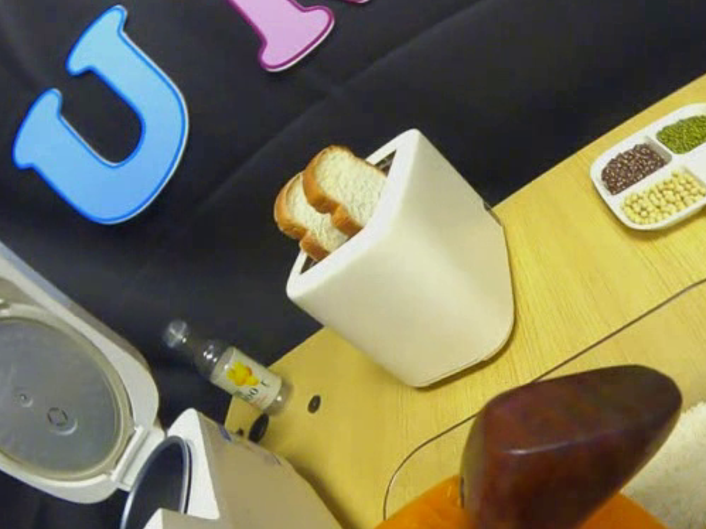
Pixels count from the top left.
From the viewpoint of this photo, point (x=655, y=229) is 305 mm away.
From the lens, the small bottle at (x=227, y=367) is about 549 mm away.
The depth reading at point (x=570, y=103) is 527 mm.
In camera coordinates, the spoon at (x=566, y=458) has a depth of 57 mm.
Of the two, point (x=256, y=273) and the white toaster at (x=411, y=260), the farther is point (x=256, y=273).
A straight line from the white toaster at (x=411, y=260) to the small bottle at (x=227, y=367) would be 349 mm long.
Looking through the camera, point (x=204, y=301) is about 729 mm away.
